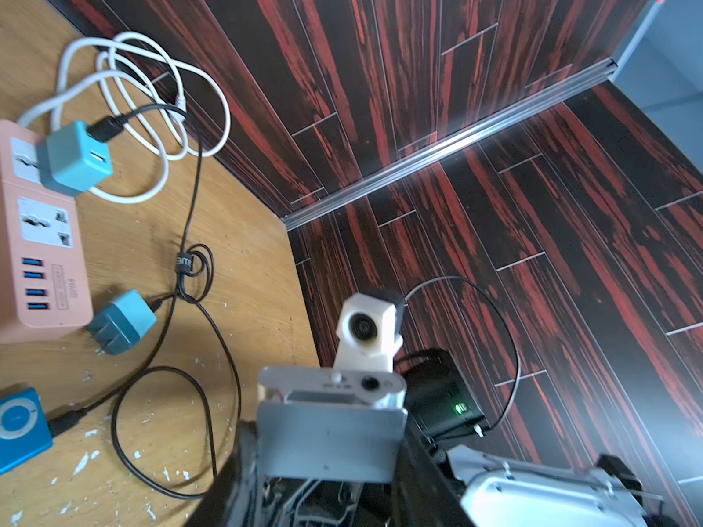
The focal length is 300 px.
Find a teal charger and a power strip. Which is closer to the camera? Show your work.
Teal charger: at (73, 156), depth ~ 23.1 cm
Power strip: at (35, 284), depth ~ 20.9 cm
Depths: 20.9 < 23.1
Closer: power strip
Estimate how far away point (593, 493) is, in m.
0.282
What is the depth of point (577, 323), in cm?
64.0
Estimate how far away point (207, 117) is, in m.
0.546
